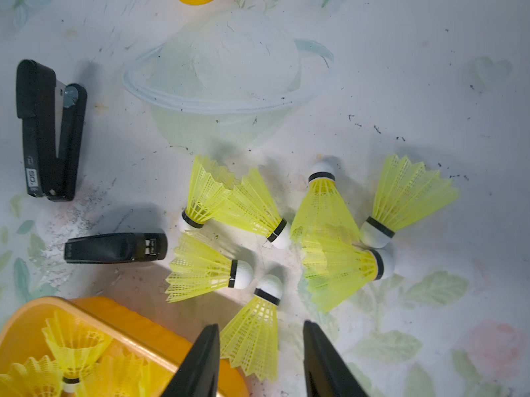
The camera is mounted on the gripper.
Based on this photo, does the black stapler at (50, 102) appear left of the end effector? Yes or no?
Answer: yes
Which way must the shuttlecock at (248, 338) move to reach the black stapler, left or right?
Answer: left
If the robot picked up the black stapler, which way would it have to carry it in the image to reach the shuttlecock, down or up?
Answer: down
